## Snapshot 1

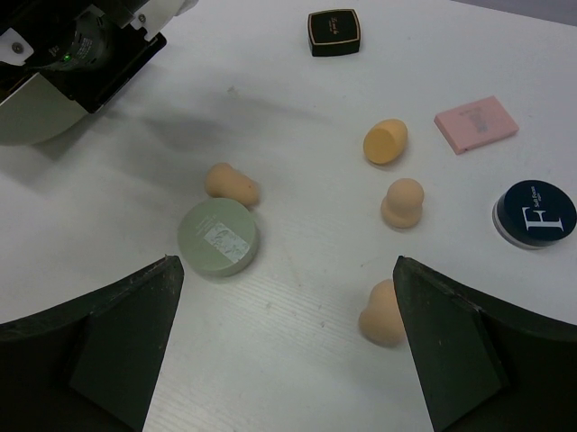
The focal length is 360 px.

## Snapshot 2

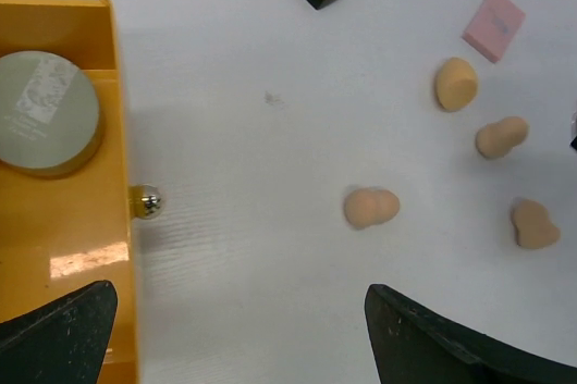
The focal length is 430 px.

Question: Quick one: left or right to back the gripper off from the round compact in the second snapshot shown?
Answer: Right.

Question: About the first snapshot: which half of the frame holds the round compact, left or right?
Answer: Right.

